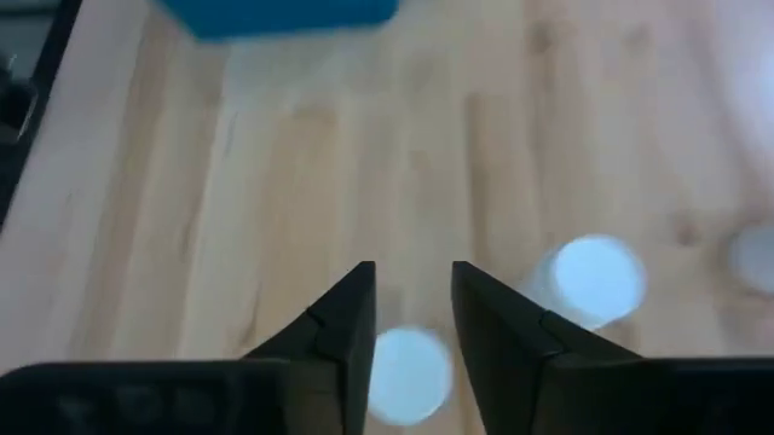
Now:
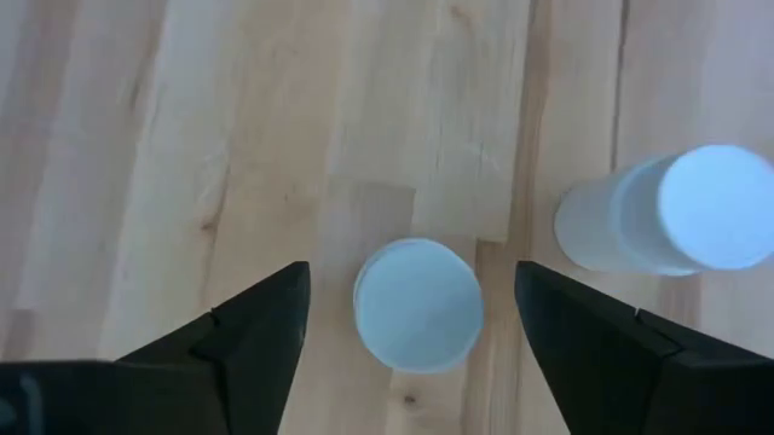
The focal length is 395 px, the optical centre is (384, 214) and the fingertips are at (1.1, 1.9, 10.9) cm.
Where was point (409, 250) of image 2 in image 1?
[401, 339]
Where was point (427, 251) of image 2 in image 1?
[412, 339]
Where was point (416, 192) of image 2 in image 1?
[403, 291]
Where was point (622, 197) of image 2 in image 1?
[540, 275]
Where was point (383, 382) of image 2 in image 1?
out of view
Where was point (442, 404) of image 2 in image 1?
out of view
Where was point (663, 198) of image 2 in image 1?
[558, 275]
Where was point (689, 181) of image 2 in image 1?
[576, 264]
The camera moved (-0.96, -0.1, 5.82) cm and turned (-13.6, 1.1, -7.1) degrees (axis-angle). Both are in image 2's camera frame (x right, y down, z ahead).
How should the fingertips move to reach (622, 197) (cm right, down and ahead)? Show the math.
Match in image 1: (540, 275)
Lens distortion: small
Corrected for the turn = (540, 275) rotated by (13.6, -1.1, 7.1) degrees = (526, 199)
Disparity in x = 526 - 622 = -96 px
Pixels from centre = 526 - 384 = 142 px
Depth = (focal length · move right - pixels from centre · move ahead) / disparity = (395 · (-0.96) - 142 · 5.82) / (-96) = (-379.2 - 826.44) / (-96) = -1205.64 / (-96) = 12.6 cm
Right of the camera = (x - centre x) · depth / focal length = (622 - 384) · 12.6 / 395 = 7.6 cm
Down from the camera = (y - centre y) · depth / focal length = (197 - 214) · 12.6 / 395 = -0.5 cm
Offset = (right, down, depth) - fingertips = (7.6, -0.5, 12.6) - (1.1, 1.9, 10.9) = (6.5, -2.4, 1.7) cm
If I closed now, would that point be between the fingertips? no
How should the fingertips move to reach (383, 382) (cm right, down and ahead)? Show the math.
Match in image 1: out of view, so can't triangulate
Estimated depth ≈ 17.6 cm
Right of the camera = (x - centre x) · depth / focal length = (383 - 384) · 17.6 / 395 = 0.0 cm
Down from the camera = (y - centre y) · depth / focal length = (382 - 214) · 17.6 / 395 = 7.5 cm
Offset = (right, down, depth) - fingertips = (0.0, 7.5, 17.6) - (1.1, 1.9, 10.9) = (-1.1, 5.6, 6.7) cm
If I closed now, would that point be between the fingertips? no
